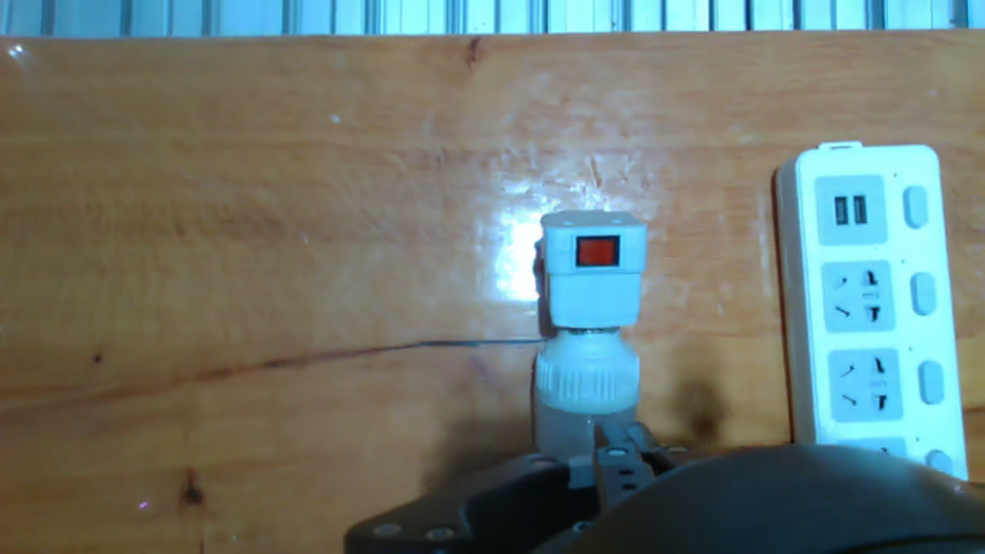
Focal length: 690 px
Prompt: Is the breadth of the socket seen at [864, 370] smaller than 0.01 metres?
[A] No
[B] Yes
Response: [A] No

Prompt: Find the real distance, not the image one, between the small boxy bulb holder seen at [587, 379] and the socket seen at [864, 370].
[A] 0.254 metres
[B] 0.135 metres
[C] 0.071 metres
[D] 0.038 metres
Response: [B] 0.135 metres

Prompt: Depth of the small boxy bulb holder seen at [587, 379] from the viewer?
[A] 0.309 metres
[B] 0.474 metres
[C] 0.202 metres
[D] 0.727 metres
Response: [A] 0.309 metres

